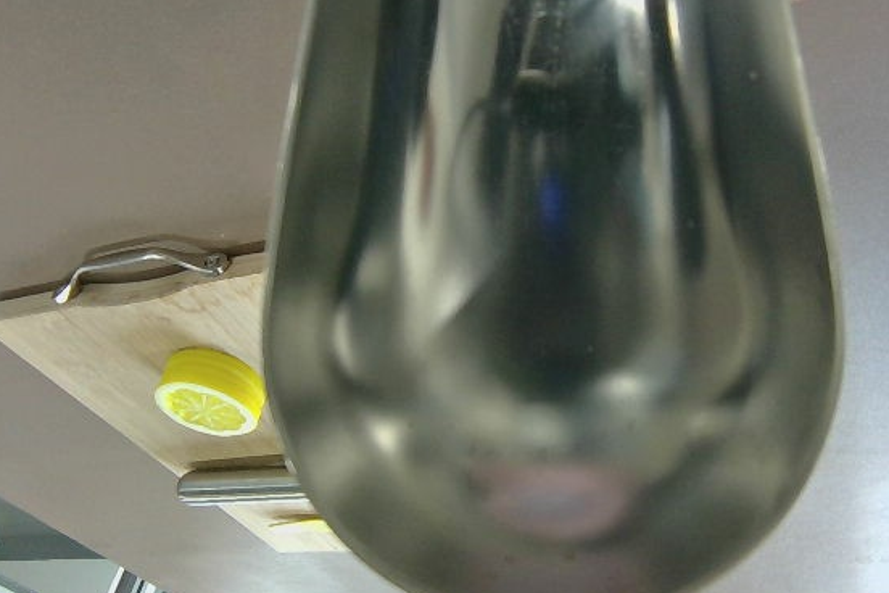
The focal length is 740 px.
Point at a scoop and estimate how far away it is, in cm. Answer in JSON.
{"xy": [551, 340], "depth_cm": 12.1}
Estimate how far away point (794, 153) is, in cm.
13.3
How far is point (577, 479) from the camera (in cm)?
11.7
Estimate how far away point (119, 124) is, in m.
0.327
